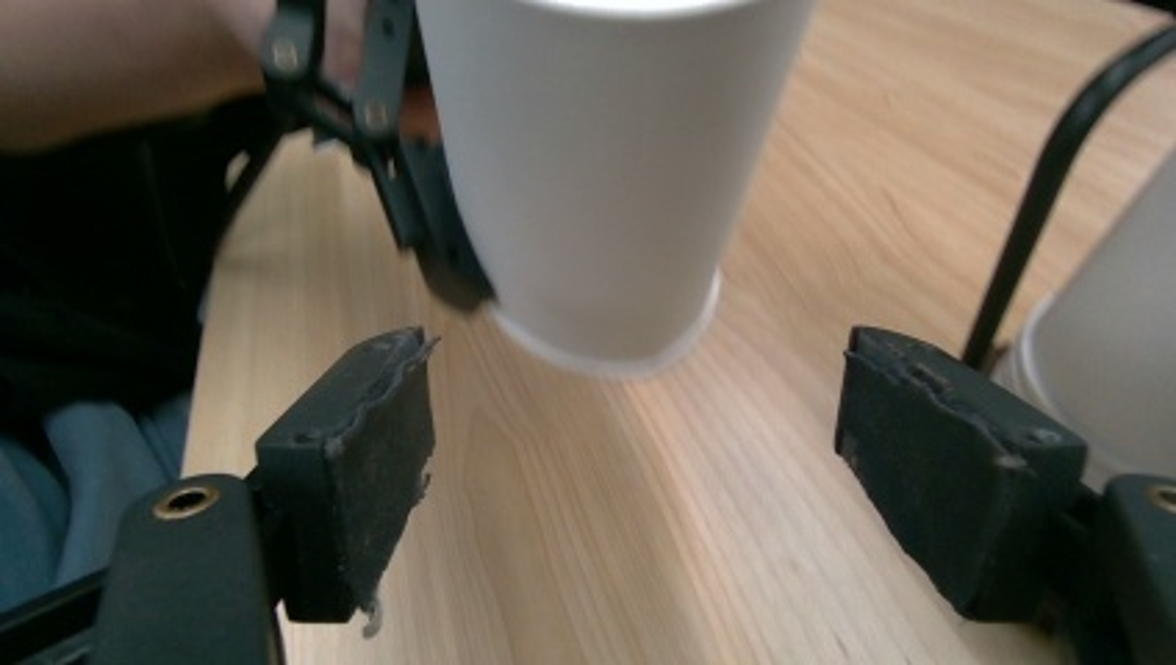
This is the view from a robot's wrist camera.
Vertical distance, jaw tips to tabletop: 4 in
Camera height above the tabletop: 8 in
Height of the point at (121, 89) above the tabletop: 4 in
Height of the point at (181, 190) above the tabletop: 1 in
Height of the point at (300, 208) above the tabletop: 0 in
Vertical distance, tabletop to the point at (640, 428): 0 in
